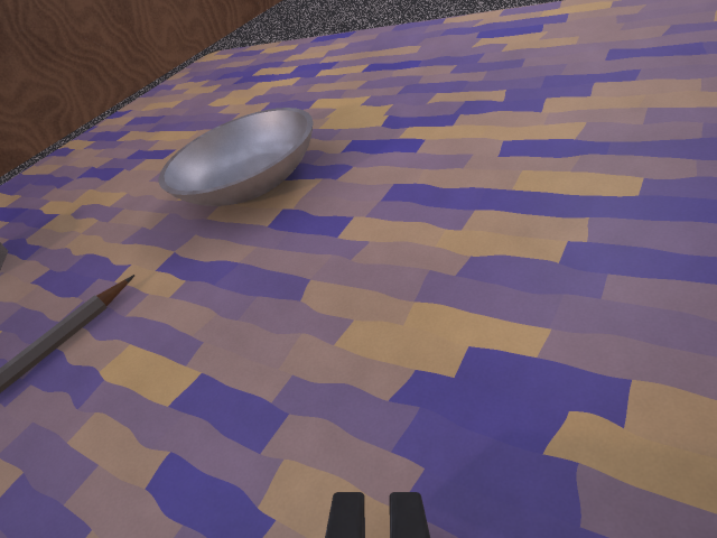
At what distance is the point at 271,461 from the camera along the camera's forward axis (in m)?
0.14

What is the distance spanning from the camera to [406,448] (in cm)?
12.9

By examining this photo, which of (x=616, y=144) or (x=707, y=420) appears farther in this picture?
(x=616, y=144)

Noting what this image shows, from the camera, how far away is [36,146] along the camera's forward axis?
2.129 ft

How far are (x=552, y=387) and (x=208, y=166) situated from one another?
0.22 meters

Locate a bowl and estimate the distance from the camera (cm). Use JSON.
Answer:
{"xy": [239, 158], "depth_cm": 28.8}

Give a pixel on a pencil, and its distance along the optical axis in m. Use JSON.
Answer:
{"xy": [57, 335], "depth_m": 0.206}

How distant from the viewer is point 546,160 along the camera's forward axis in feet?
0.68

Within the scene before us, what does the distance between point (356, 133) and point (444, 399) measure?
18.0cm

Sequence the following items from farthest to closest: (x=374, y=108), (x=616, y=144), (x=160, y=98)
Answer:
(x=160, y=98), (x=374, y=108), (x=616, y=144)

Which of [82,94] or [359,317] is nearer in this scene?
[359,317]

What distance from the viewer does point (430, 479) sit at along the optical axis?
121mm

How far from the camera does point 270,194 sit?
255 millimetres

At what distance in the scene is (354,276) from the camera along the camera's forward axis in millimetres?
187

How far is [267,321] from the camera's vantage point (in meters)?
0.18

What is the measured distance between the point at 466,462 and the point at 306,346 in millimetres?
65

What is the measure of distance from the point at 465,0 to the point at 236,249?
0.31 m

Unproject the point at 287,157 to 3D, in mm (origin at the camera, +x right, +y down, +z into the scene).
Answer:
(-32, -50, 234)

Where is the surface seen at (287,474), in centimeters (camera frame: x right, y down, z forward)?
(-1.8, 5.3, 13.4)
